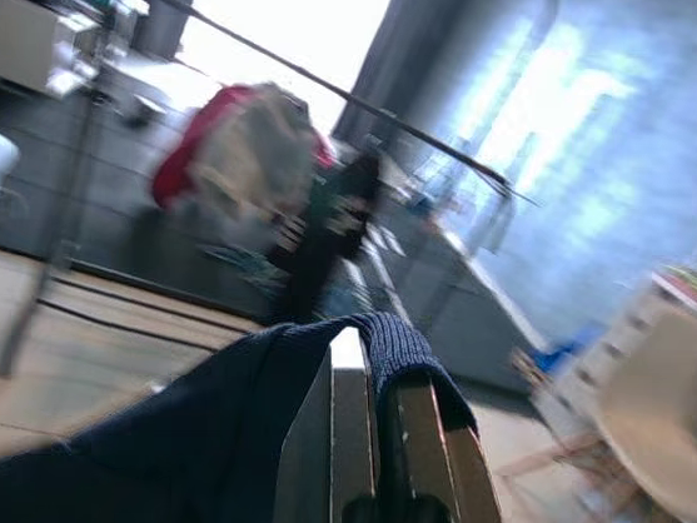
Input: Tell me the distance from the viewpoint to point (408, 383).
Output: 7.4 cm.
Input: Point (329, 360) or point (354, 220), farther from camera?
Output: Point (354, 220).
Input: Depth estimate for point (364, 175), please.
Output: 107.4 cm.
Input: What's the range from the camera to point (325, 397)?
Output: 7.5 cm.
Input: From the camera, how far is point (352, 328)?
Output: 8.9 cm.
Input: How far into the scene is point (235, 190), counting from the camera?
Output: 107.8 cm.
